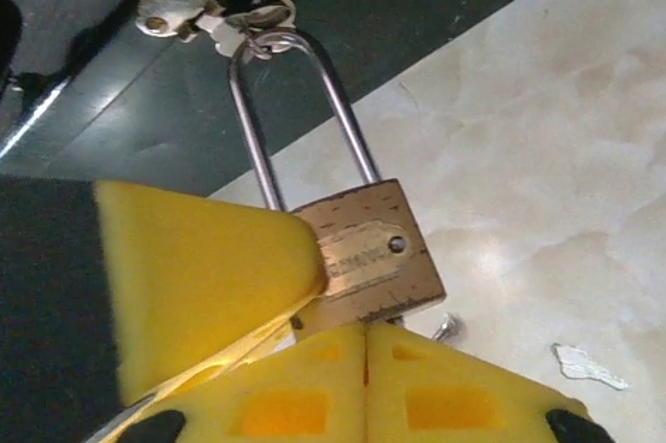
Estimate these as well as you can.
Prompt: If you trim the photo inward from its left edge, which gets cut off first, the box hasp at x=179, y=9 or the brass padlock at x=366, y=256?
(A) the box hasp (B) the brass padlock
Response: A

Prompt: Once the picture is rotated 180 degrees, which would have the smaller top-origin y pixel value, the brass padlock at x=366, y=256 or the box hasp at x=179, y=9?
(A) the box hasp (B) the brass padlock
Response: B

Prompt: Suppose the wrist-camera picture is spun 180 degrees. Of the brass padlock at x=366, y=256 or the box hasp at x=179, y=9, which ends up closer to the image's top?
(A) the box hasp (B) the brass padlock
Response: B

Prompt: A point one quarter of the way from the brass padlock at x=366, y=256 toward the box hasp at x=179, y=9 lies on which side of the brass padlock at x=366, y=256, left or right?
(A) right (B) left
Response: B

